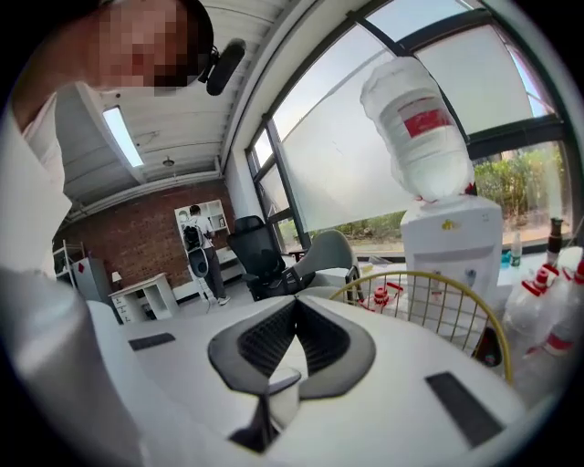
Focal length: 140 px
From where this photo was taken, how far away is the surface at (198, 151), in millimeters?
2276 millimeters.

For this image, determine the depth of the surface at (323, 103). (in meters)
1.023 meters.

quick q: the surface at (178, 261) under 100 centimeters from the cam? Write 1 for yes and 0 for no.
0

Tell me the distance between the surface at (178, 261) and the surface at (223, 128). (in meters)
2.887 meters.

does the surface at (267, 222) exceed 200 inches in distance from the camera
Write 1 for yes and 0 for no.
0

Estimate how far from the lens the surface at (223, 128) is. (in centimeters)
194.6 centimeters.

